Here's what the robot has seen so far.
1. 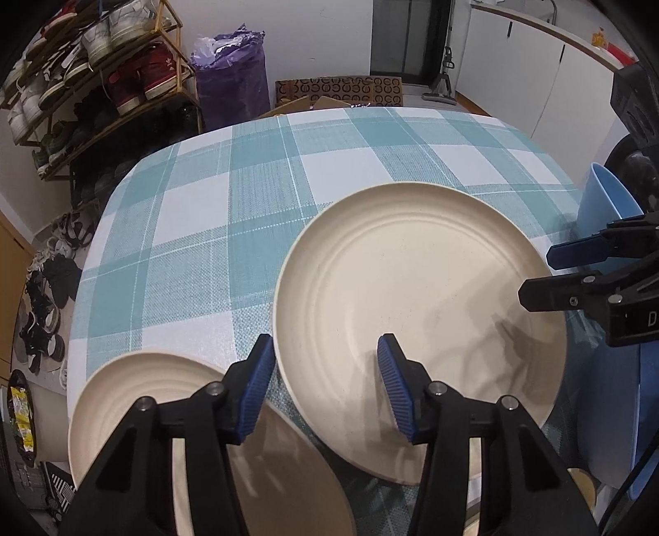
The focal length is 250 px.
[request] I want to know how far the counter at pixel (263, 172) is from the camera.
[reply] 225 mm.
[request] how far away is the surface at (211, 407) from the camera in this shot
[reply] 65 mm.
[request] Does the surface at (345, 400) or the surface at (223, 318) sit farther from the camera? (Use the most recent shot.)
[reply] The surface at (223, 318).
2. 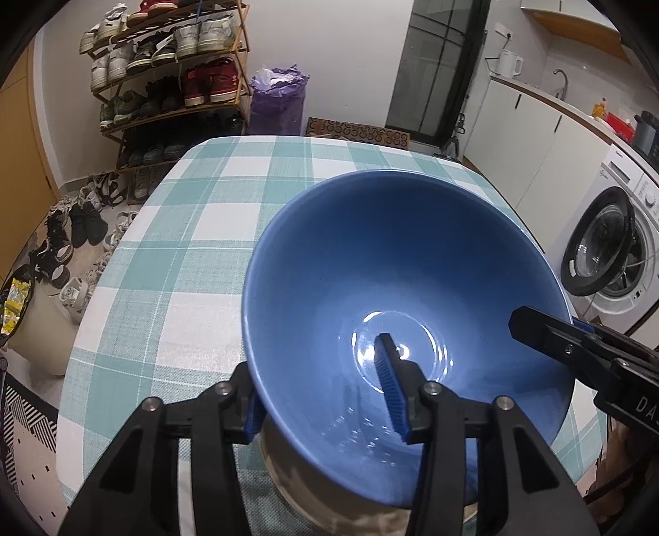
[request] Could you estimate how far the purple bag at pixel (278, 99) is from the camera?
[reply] 644 mm.
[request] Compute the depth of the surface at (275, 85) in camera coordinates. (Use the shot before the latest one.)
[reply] 707 mm.
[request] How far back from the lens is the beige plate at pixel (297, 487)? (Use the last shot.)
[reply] 105 mm.
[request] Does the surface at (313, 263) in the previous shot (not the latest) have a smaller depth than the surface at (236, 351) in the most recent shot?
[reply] Yes.
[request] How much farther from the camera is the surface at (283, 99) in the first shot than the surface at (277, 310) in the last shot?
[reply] 637 mm.
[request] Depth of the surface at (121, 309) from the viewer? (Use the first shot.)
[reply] 154 mm.
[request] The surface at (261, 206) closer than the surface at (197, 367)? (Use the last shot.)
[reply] No.
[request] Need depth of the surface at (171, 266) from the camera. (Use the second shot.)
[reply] 231 mm.
